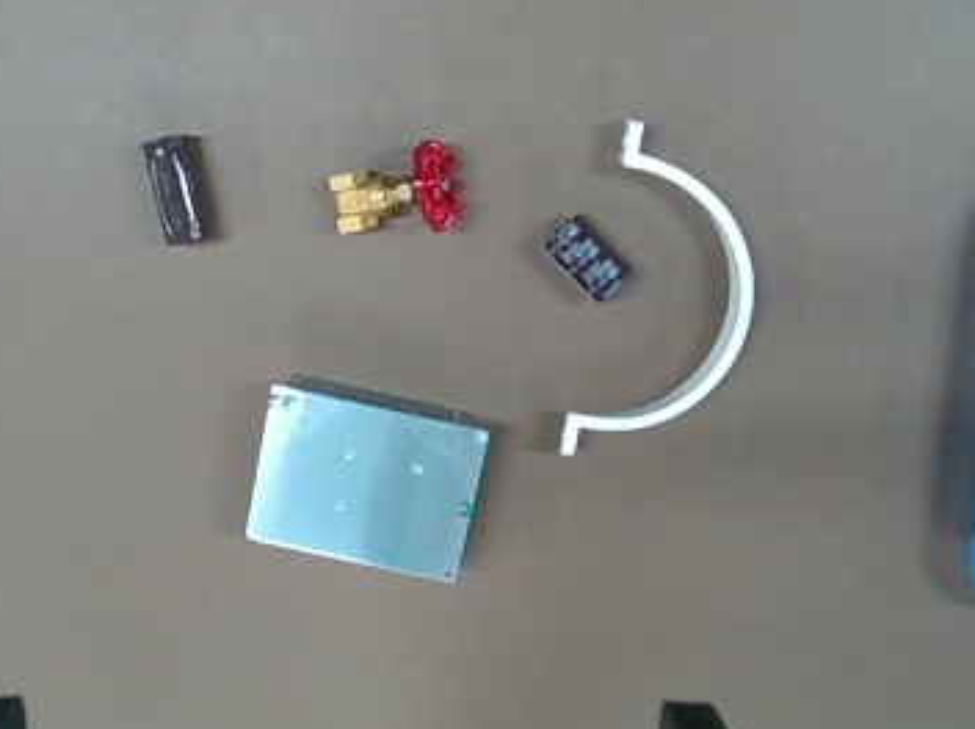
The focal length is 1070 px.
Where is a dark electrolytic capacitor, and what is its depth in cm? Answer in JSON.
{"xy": [175, 158], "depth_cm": 62.0}
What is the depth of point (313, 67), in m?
0.626
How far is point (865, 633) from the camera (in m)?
0.673
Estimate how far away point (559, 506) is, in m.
0.669
